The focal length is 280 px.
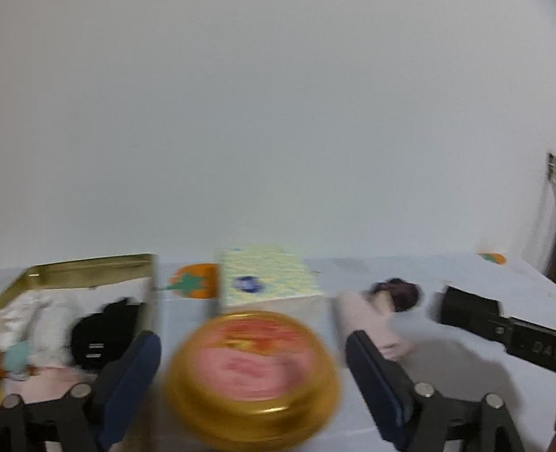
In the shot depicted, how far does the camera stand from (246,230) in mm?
374

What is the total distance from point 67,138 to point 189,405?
36.6 cm

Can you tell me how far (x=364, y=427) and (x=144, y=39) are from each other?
45.2cm

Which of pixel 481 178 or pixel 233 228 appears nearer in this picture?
pixel 233 228

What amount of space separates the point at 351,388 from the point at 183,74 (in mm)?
372

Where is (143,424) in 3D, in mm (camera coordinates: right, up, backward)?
(-82, -120, -119)

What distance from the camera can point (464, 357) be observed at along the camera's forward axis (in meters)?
0.20

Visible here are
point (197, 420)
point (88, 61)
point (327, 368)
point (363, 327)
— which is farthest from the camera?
point (88, 61)

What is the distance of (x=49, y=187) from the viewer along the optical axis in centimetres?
29.2

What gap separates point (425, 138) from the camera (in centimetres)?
36.9

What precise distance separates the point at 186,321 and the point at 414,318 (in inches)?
9.43

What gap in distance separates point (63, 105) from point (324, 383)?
426mm

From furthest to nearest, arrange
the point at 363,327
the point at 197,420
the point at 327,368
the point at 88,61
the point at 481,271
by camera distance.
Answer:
1. the point at 481,271
2. the point at 88,61
3. the point at 363,327
4. the point at 327,368
5. the point at 197,420

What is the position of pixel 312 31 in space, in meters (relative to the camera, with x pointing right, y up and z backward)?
(0.051, 0.259, -0.292)

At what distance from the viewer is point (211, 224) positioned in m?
0.36

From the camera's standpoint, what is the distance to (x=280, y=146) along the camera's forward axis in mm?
343

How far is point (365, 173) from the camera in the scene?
0.37 m

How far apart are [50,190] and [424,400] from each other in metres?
0.45

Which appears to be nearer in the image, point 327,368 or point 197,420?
point 197,420

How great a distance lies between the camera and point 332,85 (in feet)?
1.06

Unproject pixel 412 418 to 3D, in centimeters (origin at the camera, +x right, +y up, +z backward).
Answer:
(4.2, -5.5, -5.9)

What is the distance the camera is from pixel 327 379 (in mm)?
125

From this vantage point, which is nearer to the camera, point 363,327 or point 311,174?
point 363,327
